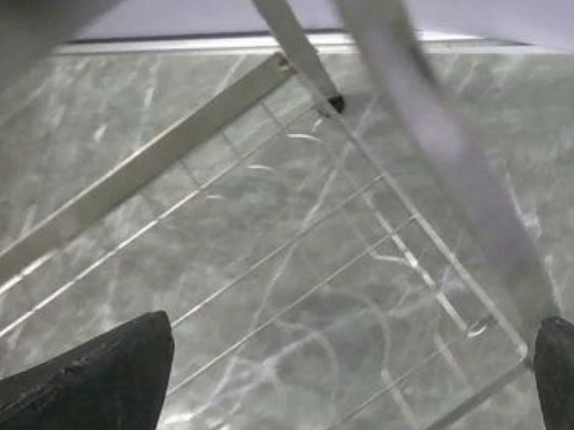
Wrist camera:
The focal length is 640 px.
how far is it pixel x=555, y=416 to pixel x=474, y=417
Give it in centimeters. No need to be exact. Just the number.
27
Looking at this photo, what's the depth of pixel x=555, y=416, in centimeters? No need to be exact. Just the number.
12
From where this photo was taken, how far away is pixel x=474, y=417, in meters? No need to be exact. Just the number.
0.38
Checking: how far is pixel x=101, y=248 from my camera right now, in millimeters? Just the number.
555
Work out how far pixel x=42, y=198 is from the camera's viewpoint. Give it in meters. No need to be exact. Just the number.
0.61
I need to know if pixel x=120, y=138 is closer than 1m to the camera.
yes
